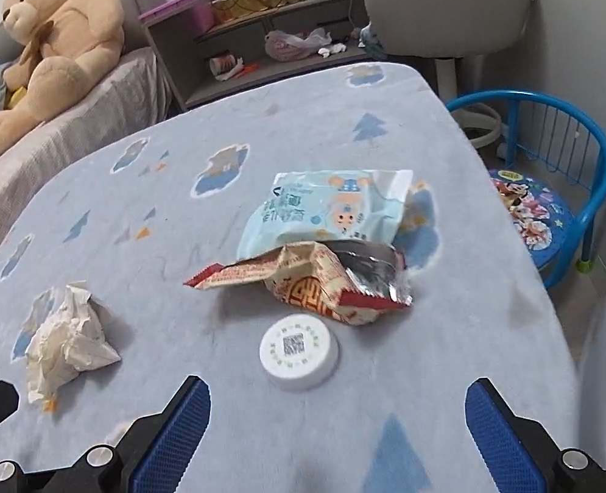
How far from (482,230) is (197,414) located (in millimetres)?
188

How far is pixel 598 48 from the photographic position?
0.414 meters

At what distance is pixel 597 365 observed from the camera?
0.365ft

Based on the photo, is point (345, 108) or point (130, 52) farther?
point (130, 52)

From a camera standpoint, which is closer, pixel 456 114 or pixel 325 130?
pixel 325 130

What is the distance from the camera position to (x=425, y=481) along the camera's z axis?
125mm

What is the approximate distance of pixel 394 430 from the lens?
145 millimetres

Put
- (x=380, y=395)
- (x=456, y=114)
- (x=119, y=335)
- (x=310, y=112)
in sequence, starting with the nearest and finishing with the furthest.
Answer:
(x=380, y=395)
(x=119, y=335)
(x=310, y=112)
(x=456, y=114)

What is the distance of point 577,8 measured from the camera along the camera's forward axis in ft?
1.395

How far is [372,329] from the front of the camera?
186 mm

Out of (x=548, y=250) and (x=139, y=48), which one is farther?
(x=139, y=48)

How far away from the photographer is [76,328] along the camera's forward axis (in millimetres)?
212

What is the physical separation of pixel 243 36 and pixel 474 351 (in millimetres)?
1400

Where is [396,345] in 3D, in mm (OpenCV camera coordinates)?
(46, 48, 175)

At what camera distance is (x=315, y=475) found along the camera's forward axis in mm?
141

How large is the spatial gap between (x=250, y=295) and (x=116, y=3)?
1.392 m

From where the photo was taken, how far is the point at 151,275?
27.6cm

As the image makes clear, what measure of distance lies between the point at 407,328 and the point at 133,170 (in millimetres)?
412

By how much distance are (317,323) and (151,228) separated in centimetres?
21.3

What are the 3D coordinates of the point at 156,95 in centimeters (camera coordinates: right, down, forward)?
(-55.5, -57.0, 124.8)

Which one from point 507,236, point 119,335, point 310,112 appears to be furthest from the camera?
point 310,112

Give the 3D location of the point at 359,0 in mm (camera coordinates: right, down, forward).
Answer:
(179, -899, 1139)

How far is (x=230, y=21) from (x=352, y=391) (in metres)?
1.546
